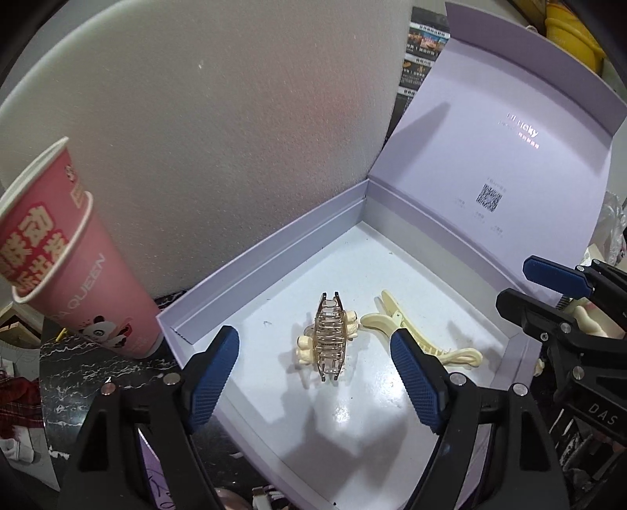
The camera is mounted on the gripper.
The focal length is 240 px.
How far does the camera sit from the surface at <239, 238>? 199 mm.
Locate the open lavender box and estimate the distance from the camera (mm). Not visible? Then just say "n/a". <274, 251>, 190 mm
